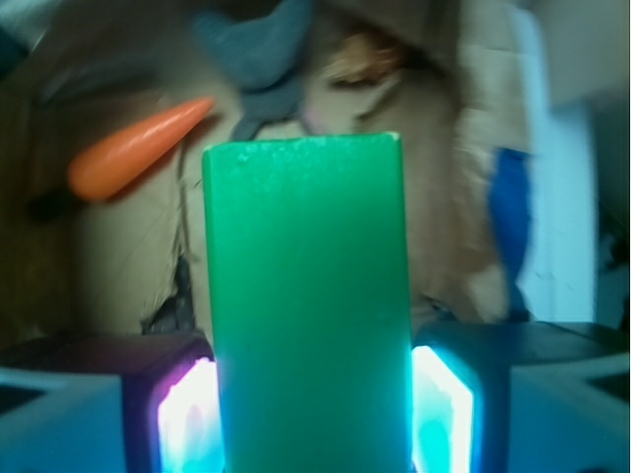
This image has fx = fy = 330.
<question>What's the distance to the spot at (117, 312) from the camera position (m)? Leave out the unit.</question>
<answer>0.210</answer>
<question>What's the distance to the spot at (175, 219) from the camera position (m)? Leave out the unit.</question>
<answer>0.201</answer>
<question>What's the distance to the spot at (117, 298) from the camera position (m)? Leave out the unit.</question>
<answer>0.210</answer>
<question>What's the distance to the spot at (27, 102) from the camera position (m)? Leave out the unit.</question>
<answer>0.184</answer>
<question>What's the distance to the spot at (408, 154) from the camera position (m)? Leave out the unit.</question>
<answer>0.206</answer>
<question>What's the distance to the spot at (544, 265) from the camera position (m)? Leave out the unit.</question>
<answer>0.217</answer>
